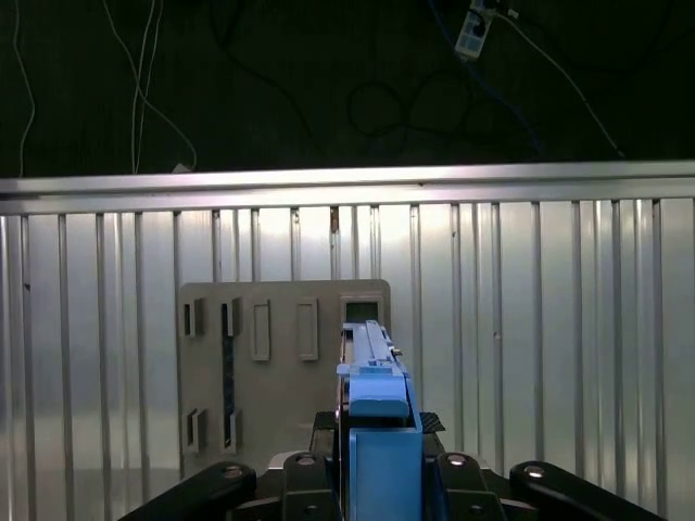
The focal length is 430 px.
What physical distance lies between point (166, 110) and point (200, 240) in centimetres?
102.2

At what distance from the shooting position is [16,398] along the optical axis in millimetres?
438

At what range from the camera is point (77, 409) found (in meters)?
0.436

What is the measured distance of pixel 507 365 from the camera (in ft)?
1.397

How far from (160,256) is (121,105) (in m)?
1.083

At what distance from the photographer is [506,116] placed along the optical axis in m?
1.235

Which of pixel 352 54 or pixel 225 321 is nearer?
pixel 225 321

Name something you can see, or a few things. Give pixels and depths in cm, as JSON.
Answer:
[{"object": "fixture plate", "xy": [277, 358], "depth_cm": 42.2}]

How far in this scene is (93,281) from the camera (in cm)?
43.5

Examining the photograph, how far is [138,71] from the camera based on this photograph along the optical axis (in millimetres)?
1276

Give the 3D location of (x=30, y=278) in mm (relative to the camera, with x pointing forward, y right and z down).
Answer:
(436, -322, 12)

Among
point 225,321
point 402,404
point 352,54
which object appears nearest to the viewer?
point 402,404

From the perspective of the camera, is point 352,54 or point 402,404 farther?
point 352,54

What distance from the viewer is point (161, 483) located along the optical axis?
17.09 inches

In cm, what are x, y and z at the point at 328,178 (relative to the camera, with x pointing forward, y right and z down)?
(42.9, -1.7, -8.8)

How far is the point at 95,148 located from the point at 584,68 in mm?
1464

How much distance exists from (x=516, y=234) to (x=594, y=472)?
24.9cm

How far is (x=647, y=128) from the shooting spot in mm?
1229
